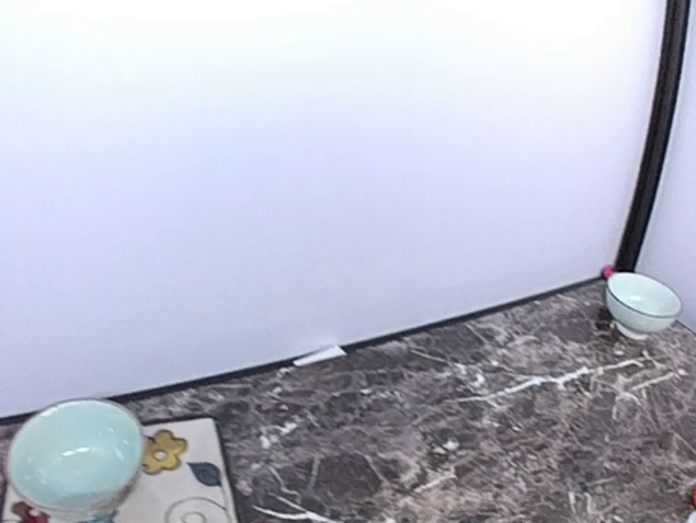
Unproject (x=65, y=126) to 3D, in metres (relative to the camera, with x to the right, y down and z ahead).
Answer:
(-0.242, -0.119, 0.392)

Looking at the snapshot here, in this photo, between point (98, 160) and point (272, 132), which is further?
point (272, 132)

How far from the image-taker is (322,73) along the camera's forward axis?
1.550 ft

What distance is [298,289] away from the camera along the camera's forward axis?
0.57 meters

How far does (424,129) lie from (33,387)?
0.51 meters

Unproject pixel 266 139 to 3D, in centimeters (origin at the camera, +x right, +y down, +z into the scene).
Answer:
(-7.7, -11.6, 47.9)

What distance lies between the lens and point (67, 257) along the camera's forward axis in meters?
0.44

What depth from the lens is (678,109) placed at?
26.87 inches

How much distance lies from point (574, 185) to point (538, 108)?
148mm

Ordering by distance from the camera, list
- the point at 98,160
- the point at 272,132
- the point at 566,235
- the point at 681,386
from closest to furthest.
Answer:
the point at 98,160
the point at 272,132
the point at 681,386
the point at 566,235

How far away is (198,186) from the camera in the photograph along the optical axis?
470 millimetres

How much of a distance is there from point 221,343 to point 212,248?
4.58 inches

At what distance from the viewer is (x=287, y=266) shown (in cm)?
54.9

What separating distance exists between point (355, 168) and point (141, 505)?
0.38 m

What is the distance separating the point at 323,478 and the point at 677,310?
492mm

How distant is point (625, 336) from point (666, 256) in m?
0.22

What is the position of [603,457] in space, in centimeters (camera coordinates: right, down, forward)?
(25.7, 19.1, 44.9)

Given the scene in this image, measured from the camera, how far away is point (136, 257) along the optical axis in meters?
0.47

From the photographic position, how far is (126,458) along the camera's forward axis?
0.37 meters

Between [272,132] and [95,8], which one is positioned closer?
[95,8]

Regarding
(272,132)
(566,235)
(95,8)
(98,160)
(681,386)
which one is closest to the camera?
(95,8)

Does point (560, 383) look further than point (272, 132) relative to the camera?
Yes

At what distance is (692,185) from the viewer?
0.69 m
